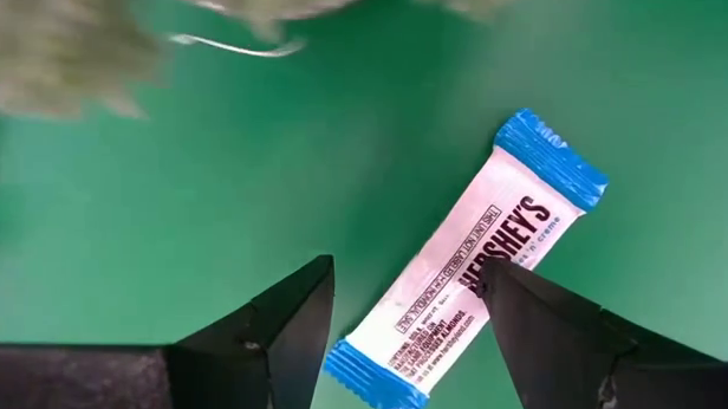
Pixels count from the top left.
What's the range from the camera to the blue-and-white wrapped candy at pixel x=470, y=272? Reply in plain English.
Answer: Maybe 109 millimeters.
What's the z-distance of the spot at pixel x=612, y=241 from the camera? Reply in plain English.
Answer: Approximately 102 millimeters.
More than 50 millimeters between the camera and the spot at pixel x=63, y=70?
Answer: yes
